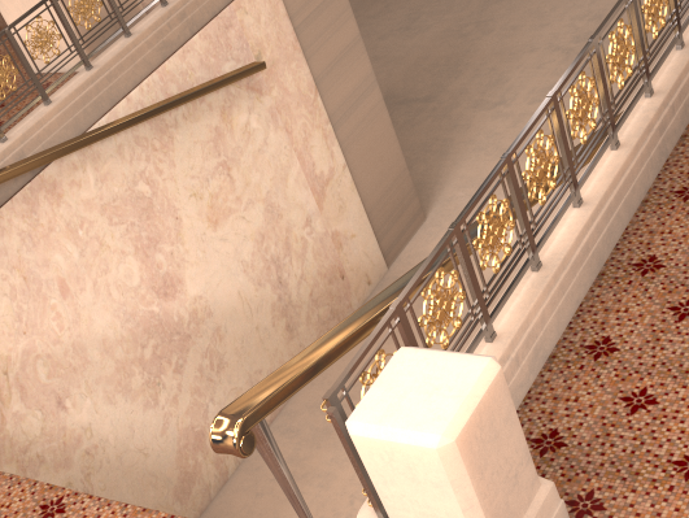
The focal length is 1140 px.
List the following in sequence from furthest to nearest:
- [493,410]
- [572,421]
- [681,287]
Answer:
[681,287]
[572,421]
[493,410]

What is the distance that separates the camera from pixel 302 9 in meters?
9.92

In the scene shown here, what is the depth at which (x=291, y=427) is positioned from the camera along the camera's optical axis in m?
9.65

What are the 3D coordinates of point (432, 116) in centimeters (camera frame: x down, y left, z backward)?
(-160, -101, -1334)

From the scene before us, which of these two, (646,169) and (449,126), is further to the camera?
(449,126)

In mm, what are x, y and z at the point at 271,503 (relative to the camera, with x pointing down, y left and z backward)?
(1922, 584, -8966)

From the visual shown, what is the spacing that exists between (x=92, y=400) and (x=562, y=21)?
8361 mm

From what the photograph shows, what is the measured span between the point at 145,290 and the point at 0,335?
1.28 m

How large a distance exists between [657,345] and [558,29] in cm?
1019

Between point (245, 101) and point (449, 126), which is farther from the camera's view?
point (449, 126)

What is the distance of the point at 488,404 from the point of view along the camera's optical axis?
11.1ft

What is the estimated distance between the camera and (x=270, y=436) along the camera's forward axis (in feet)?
12.4

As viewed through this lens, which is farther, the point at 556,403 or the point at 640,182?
the point at 640,182

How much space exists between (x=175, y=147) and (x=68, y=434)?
226cm

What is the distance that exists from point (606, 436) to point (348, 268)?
21.4 ft

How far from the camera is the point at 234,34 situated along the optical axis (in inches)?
364

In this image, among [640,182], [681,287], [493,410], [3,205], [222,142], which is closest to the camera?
[493,410]

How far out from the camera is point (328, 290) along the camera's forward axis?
1035cm

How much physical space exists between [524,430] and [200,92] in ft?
16.6

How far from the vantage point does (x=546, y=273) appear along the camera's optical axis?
15.2 ft

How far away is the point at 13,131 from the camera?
7835mm

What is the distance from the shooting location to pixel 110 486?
8.37 meters

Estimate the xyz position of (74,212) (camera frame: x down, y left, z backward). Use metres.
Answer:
(-0.29, 1.81, -8.06)
